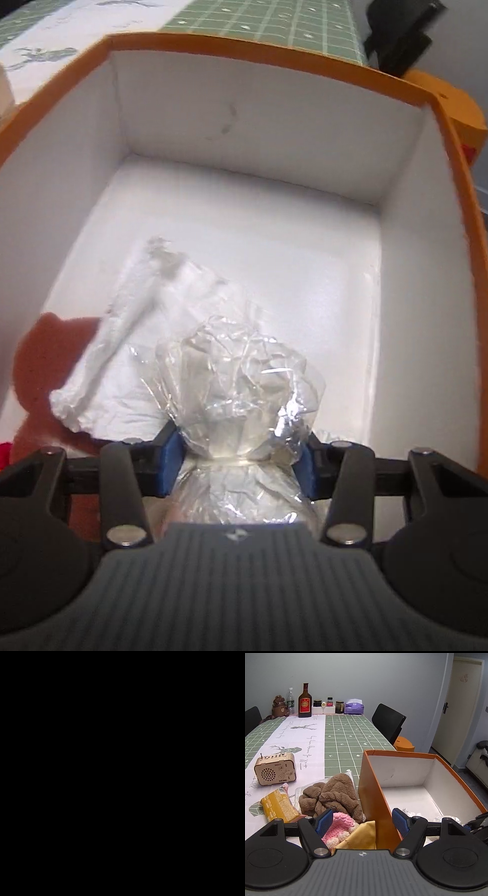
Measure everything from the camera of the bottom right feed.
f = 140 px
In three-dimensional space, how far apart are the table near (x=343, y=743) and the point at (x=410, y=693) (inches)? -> 37.7 inches
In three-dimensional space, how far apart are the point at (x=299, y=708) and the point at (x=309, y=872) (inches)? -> 40.3 inches
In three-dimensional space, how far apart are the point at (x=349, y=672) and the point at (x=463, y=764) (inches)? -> 89.8 inches
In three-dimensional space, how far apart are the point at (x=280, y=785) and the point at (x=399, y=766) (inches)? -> 12.7 inches
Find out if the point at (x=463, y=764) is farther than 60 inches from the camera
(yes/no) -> yes
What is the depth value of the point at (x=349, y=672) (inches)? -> 34.9 inches
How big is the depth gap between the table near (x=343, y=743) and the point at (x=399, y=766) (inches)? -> 9.3 inches
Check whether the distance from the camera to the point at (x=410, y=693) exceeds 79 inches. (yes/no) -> no
